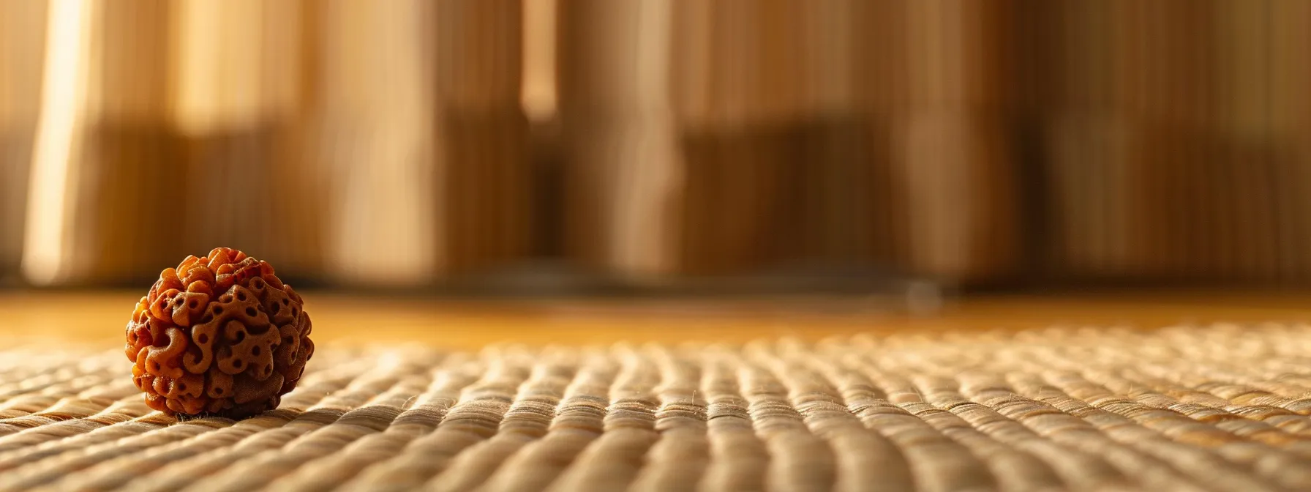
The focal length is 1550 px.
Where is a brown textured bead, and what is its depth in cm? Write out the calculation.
Pixel: (218, 337)
Opposite edges: (127, 357), (309, 316)
Size in pixels = √((309 - 127)² + (357 - 316)²) = 187 px
True size ≈ 2.1 cm
Distance = focal length · true size / size in pixels = 1550 · 2.1 / 187 = 17.4 cm
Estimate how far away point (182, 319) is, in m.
0.173
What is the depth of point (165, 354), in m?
0.173
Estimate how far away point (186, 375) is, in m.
0.173
